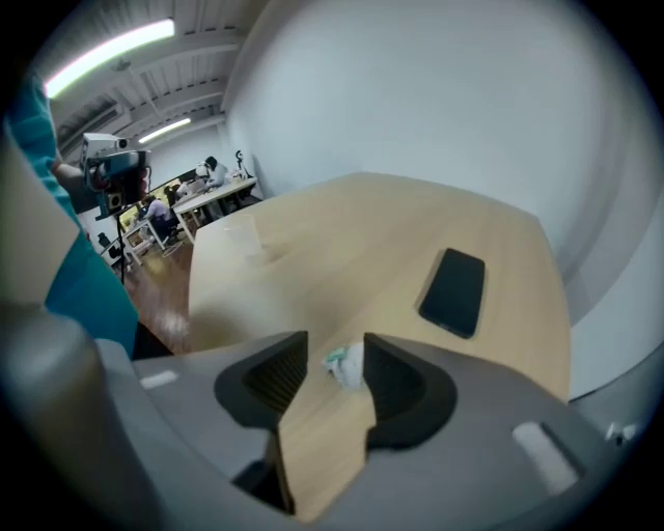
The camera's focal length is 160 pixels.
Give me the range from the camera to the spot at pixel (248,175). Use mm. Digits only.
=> 2765
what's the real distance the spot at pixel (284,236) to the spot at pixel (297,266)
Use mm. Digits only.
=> 125
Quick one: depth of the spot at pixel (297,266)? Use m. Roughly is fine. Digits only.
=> 0.27
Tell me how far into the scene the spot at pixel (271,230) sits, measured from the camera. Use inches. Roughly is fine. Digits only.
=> 16
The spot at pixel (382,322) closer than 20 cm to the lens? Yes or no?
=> Yes
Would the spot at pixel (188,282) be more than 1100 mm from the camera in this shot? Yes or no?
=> Yes
